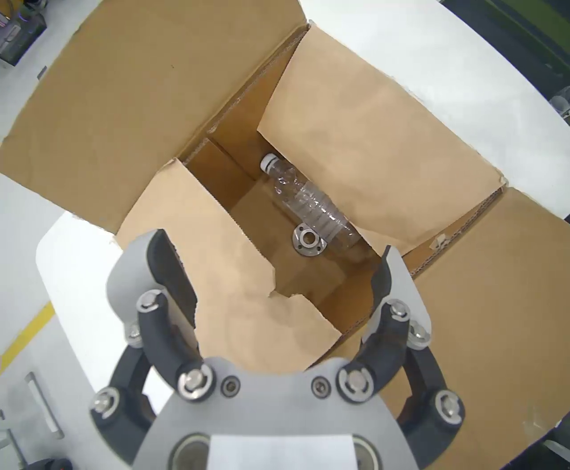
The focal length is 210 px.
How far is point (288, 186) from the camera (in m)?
0.327
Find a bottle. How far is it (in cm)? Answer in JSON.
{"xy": [297, 193], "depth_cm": 32.2}
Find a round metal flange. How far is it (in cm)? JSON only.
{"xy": [307, 244], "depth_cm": 32.9}
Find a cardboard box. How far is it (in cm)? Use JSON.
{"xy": [129, 98], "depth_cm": 18.0}
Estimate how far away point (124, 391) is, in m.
0.065
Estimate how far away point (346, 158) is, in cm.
22.2
